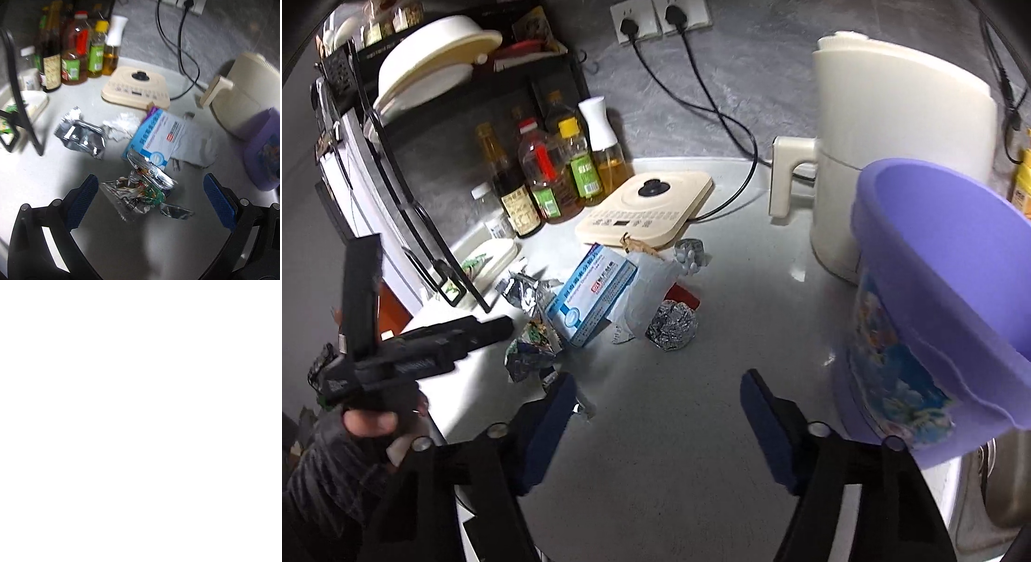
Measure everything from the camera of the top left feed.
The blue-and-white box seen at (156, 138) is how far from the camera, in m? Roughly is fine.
0.20 meters

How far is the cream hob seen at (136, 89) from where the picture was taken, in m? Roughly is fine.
0.32 meters

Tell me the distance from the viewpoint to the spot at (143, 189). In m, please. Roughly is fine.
0.15 meters

